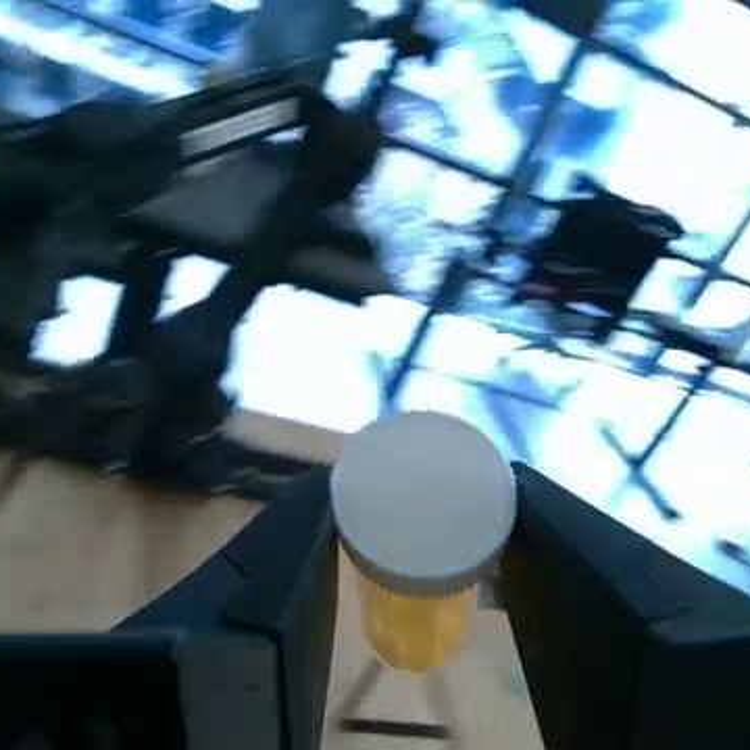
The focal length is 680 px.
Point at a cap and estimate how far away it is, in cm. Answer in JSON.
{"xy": [419, 478], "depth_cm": 9.7}
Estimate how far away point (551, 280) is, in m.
2.62
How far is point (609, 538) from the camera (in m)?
0.08
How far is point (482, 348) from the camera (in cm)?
306.3
